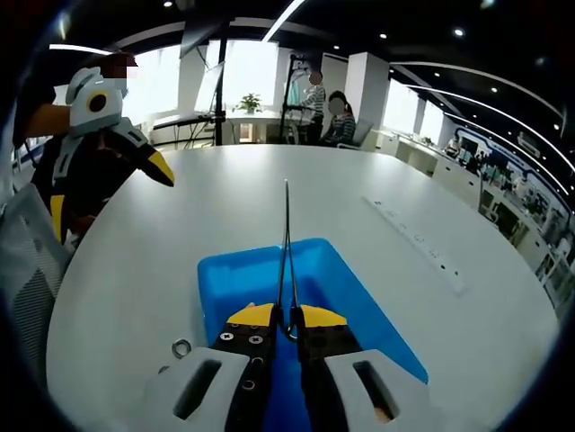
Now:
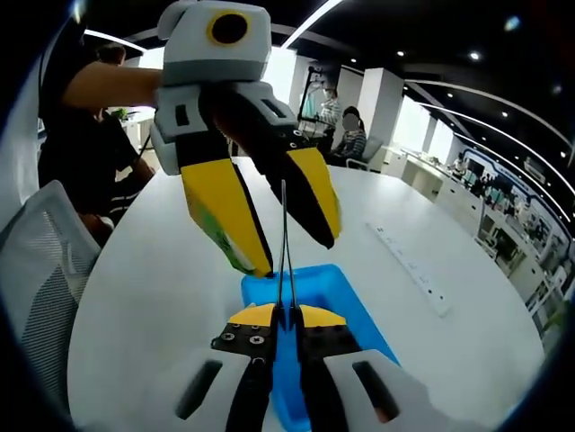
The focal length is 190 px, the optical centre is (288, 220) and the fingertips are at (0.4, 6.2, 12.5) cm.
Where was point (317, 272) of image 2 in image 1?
[302, 248]
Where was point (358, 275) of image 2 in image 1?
[357, 252]
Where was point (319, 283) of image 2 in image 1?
[305, 263]
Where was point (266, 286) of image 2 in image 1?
[232, 270]
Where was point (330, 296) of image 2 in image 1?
[320, 278]
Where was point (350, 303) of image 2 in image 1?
[347, 285]
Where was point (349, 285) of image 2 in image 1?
[345, 263]
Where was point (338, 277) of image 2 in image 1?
[329, 254]
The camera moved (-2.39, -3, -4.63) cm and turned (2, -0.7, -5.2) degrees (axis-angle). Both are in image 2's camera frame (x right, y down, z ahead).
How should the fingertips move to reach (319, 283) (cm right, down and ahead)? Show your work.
In image 1: (305, 263)
Lens distortion: small
Corrected for the turn = (305, 263) rotated by (-2, 0.7, 5.2) degrees = (303, 272)
Shift in x = 303 − 319 = -16 px
Pixels from centre = 303 − 288 = 15 px
Depth = (focal length × move right − pixels from centre × move ahead) ÷ shift = (190 × (-2.39) − 15 × (-4.63)) ÷ (-16) = (-454.1 − (-69.45)) ÷ (-16) = -384.65 ÷ (-16) = 24.0 cm
Right of the camera ≈ 4.1 cm
Down from the camera ≈ 8.5 cm
From the fingertips = (right, down, depth) − fingertips = (4.1, 8.5, 24.0) − (0.4, 6.2, 12.5) = (3.7, 2.3, 11.5) cm
If I closed now, would that point be between the fingertips? no
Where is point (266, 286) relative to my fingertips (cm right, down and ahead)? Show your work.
In image 1: (232, 270)
Lens distortion: small
Corrected for the turn = (232, 270) rotated by (-2, 0.7, 5.2) degrees = (229, 272)
Shift in x = 229 − 266 = -37 px
Pixels from centre = 229 − 288 = -59 px
Depth = (focal length × move right − pixels from centre × move ahead) ÷ shift = (190 × (-2.39) − (-59) × (-4.63)) ÷ (-37) = (-454.1 − 273.17) ÷ (-37) = -727.27 ÷ (-37) = 19.7 cm
Right of the camera ≈ -2.4 cm
Down from the camera ≈ 7.2 cm
From the fingertips = (right, down, depth) − fingertips = (-2.4, 7.2, 19.7) − (0.4, 6.2, 12.5) = (-2.8, 1.0, 7.2) cm
If I closed now, would that point be between the fingertips? no
